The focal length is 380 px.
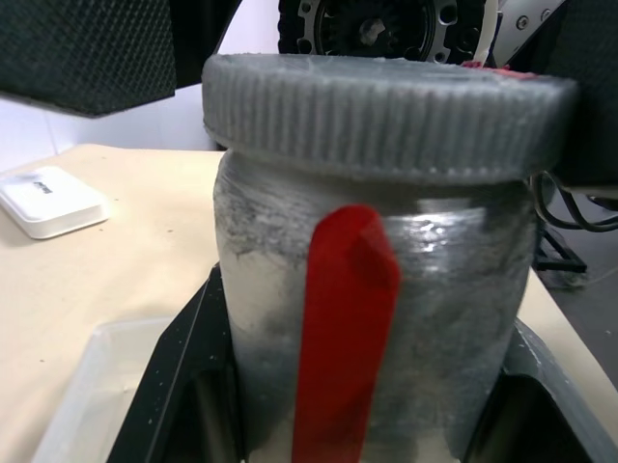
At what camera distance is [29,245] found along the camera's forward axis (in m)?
0.413

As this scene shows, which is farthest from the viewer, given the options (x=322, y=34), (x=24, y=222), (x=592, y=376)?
(x=24, y=222)

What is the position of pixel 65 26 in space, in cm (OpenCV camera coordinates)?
(-4.0, -3.4, 6.1)

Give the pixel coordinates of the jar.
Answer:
(372, 318)

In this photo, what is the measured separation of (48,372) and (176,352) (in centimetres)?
26.6

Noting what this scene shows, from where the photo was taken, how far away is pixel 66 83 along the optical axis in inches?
2.65

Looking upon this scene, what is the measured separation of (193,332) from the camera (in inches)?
2.54

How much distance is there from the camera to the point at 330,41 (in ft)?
0.403

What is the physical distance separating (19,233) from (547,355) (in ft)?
1.731

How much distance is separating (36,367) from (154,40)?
0.936 ft

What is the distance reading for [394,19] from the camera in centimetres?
11.7

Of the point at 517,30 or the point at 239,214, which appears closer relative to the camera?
the point at 239,214

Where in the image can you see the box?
(91,386)

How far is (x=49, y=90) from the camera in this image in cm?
6.6

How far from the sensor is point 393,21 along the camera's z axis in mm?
117

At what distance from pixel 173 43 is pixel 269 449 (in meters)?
0.079

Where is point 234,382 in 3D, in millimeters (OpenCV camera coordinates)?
(-12, 25, 62)

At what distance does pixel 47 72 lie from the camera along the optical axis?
2.52 inches

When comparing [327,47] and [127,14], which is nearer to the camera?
[127,14]
